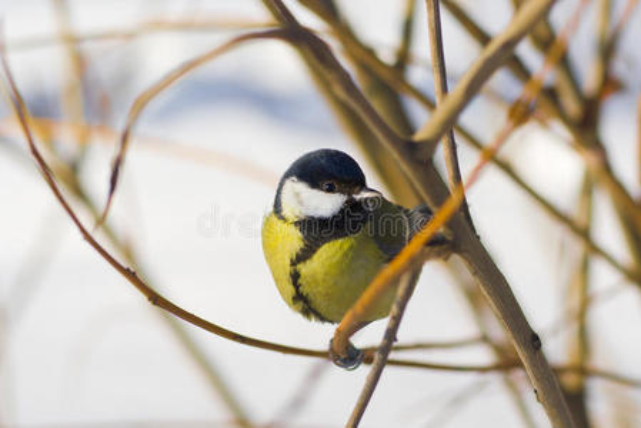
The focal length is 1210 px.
Input: What's the camera's distance to the bird perched on branch @ (333, 236), in centimetres? Answer in JSON.
Output: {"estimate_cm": 51.0}
